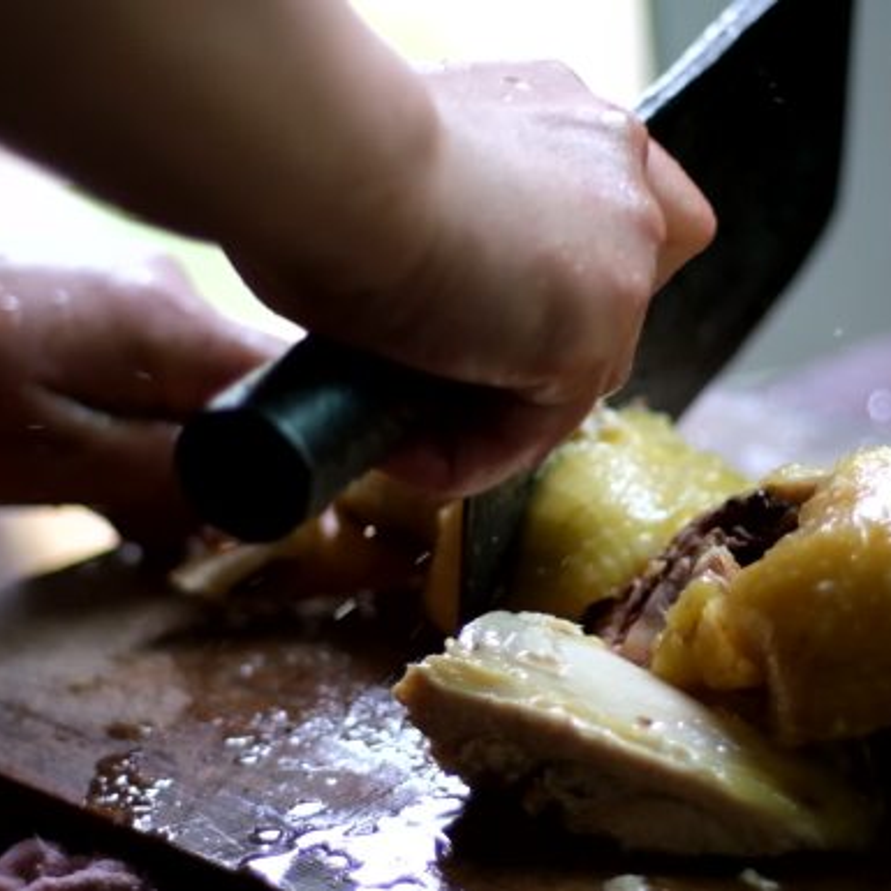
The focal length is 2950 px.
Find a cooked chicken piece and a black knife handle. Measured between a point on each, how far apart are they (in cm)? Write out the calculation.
Cooked chicken piece: at (619, 748), depth ~ 68.0 cm
Black knife handle: at (299, 436), depth ~ 62.8 cm
Gap across the image ~ 10.0 cm
Depth gap = 68.0 - 62.8 = 5.2 cm
Total distance = sqrt(gap across the image**2 + depth gap**2) = sqrt(10.0**2 + 5.2**2) = 11.3 cm
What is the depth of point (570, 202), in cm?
68.0
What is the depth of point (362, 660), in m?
0.831
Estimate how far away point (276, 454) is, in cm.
62.8
